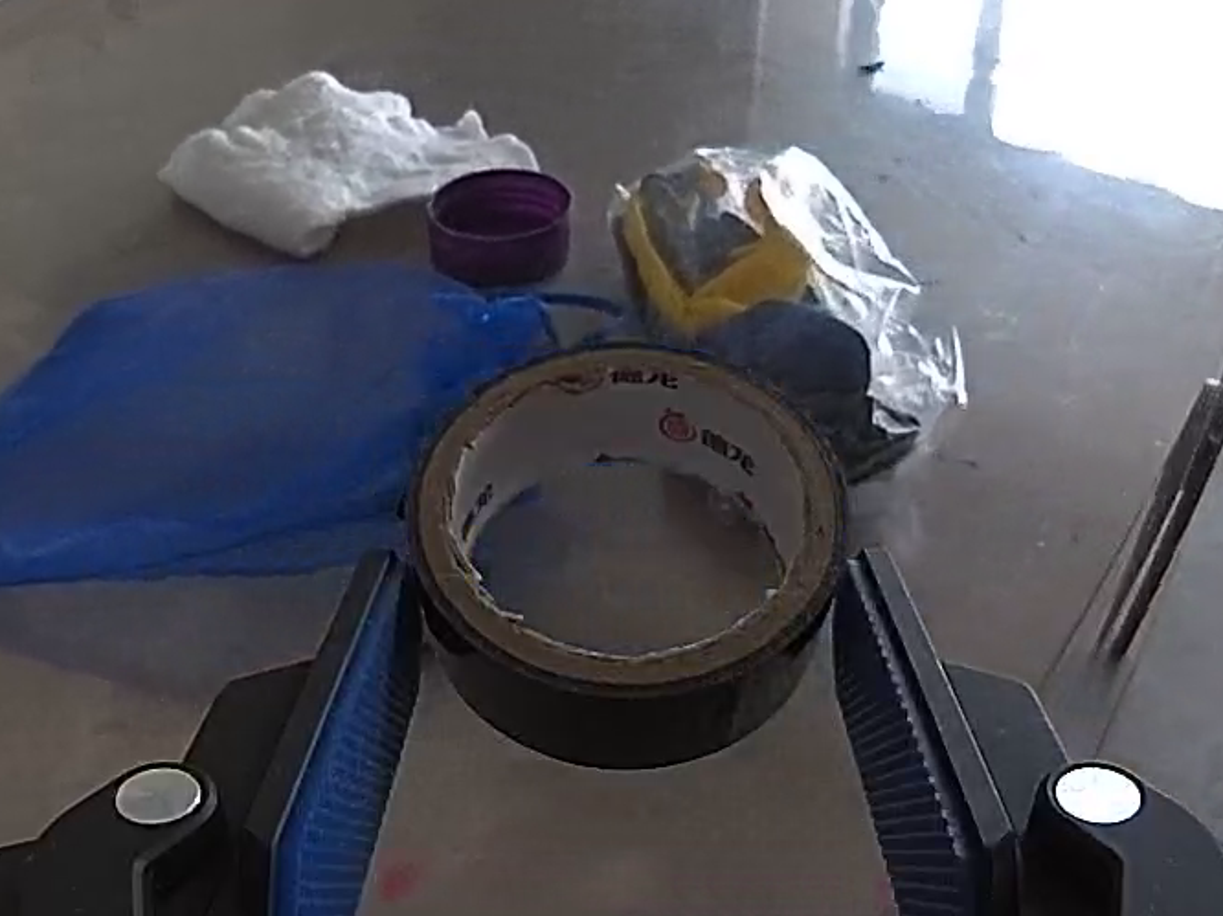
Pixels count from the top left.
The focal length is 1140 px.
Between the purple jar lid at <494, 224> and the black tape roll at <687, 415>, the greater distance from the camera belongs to the purple jar lid.
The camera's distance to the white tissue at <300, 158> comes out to 364 mm.
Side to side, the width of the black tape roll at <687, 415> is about 44 mm.
